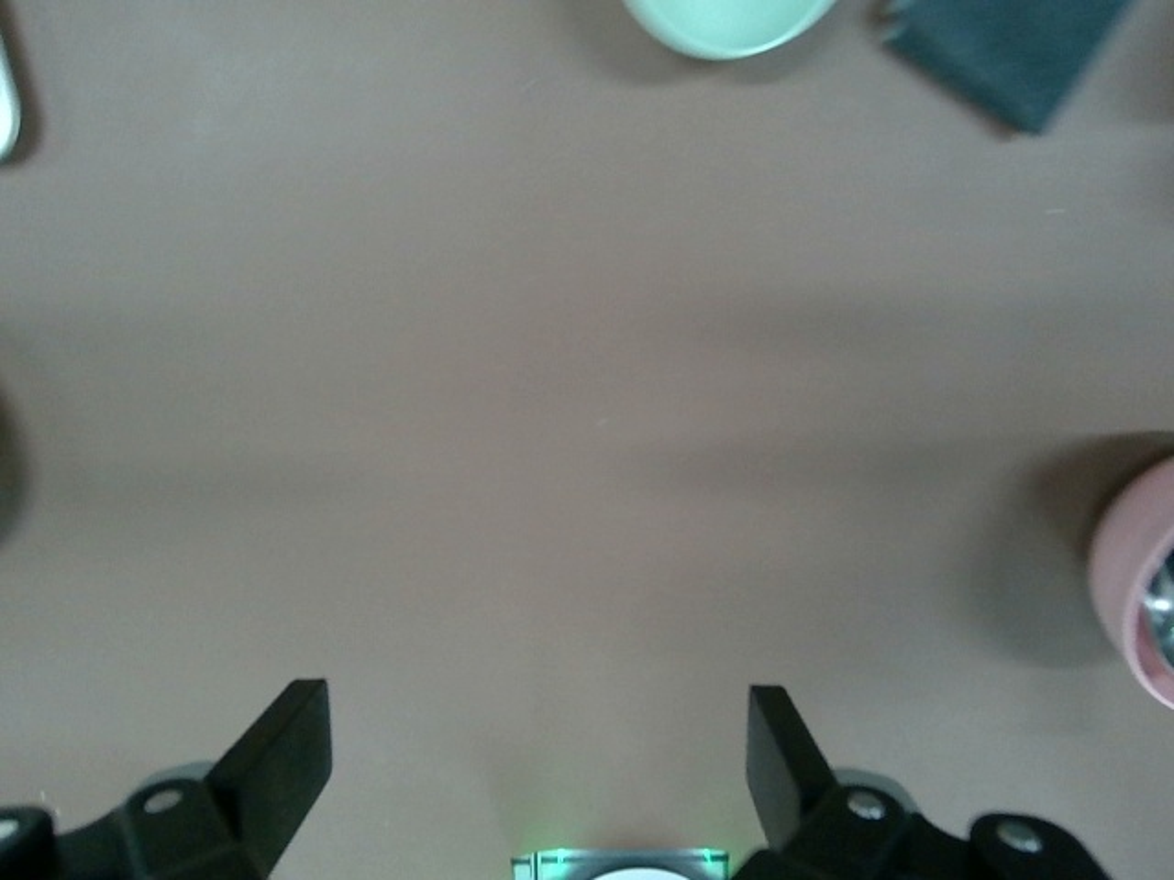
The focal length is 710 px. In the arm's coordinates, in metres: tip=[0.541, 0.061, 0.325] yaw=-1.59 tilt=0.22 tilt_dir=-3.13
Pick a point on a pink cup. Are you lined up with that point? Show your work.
Pink cup: at (1138, 578)
Spot straight below the gripper: (565, 370)
Error right in the image ≈ 0.352 m
Error up in the image ≈ -0.117 m
Image right, in the arm's axes = (cos(yaw), sin(yaw)) = (cos(-1.59), sin(-1.59)) = (-0.019, -1.000)
Image up, in the arm's axes = (-sin(yaw), cos(yaw)) = (1.000, -0.019)
Move = error right × image right + error up × image up = 0.352 × (-0.019, -1.000) + (-0.117) × (1.000, -0.019) = (-0.124, -0.350) m
New position = tip + move = (0.541, 0.061) + (-0.124, -0.350) = (0.417, -0.289) m
Distance to move = √((-0.124)² + (-0.350)²) = 0.371 m
Lined up (within 0.02 m)? 0.371 ≥ 0.02, so no
